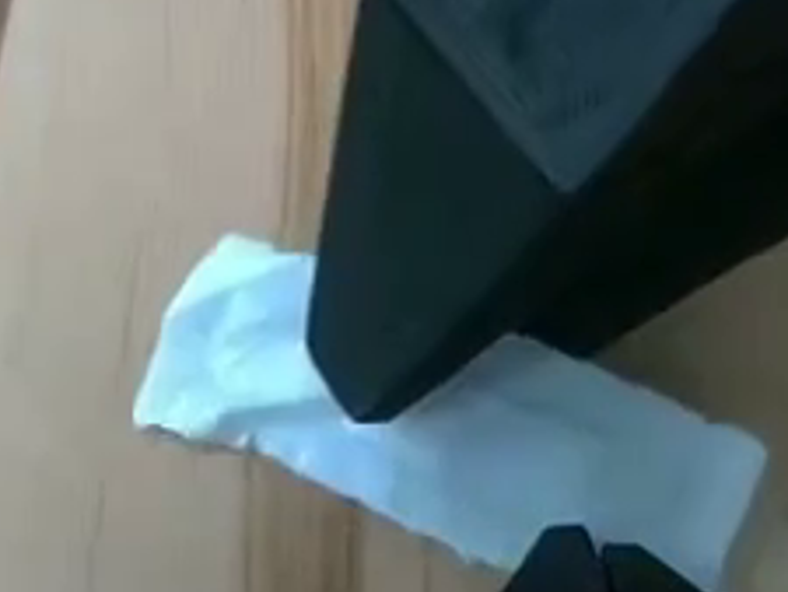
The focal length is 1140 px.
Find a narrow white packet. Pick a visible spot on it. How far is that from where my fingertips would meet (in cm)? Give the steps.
Where the fingertips would meet: at (612, 590), depth ~ 11.0 cm
Narrow white packet: at (541, 446), depth ~ 11.8 cm
Forward = object depth - fingertip depth = 11.8 - 11.0 = 0.8 cm
Right of the fingertips ~ -0.7 cm
Down from the fingertips ~ -1.3 cm
Total distance = sqrt(forward**2 + right**2 + down**2) = sqrt(0.8**2 + (-0.7)**2 + (-1.3)**2) = 1.7 cm
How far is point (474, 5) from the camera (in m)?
0.079
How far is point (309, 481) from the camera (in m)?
0.114
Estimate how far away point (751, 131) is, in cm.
10.0
